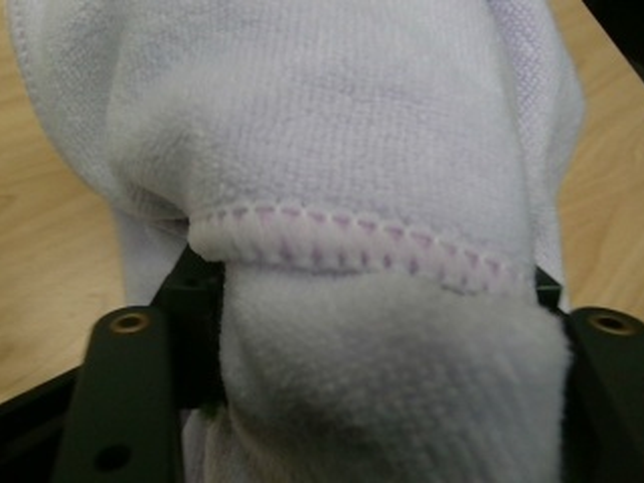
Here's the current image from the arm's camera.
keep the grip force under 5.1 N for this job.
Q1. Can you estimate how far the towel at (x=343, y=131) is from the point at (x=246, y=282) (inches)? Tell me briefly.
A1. Somewhere around 1.1 inches.

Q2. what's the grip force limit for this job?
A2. 5.1 N

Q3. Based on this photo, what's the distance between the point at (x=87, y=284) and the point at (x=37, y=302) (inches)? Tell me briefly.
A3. 0.9 inches or so.

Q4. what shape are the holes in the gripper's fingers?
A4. round

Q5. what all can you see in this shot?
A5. a pale fuzzy cloth with a stitched edge and the black gripper fingers, over a wood-look surface.

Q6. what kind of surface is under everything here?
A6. a light wood-look surface

